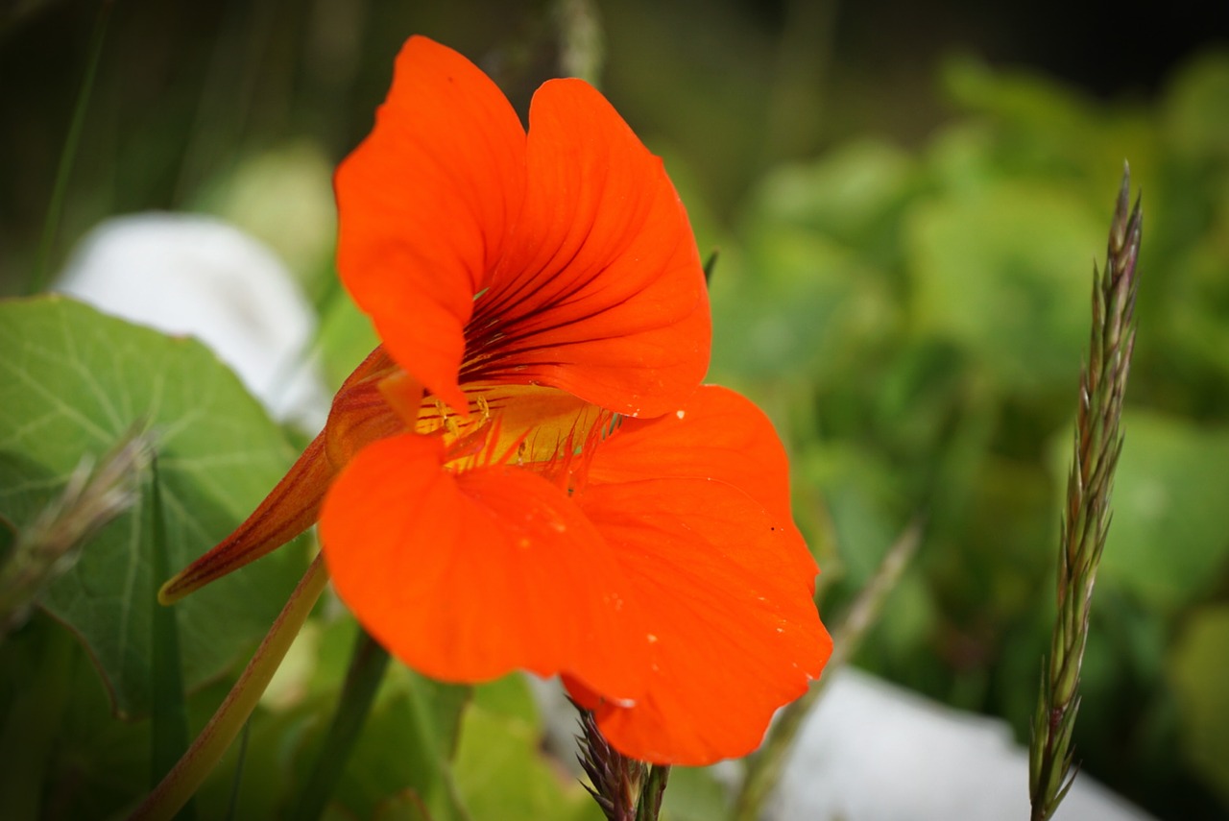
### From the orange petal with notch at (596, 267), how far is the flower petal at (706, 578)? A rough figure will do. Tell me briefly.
About 1 inch apart.

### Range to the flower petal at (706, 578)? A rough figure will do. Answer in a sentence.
It's roughly 4 inches from the lens.

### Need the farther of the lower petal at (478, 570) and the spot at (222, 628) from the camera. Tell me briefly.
The spot at (222, 628).

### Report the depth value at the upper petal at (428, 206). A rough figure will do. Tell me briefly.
Roughly 4 inches from the viewpoint.

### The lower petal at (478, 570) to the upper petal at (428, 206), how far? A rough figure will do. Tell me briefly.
About 1 inch, straight-line.

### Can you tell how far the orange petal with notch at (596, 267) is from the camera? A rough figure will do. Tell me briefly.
Roughly 4 inches.

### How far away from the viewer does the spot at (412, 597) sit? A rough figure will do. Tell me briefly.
Depth: 3 inches.

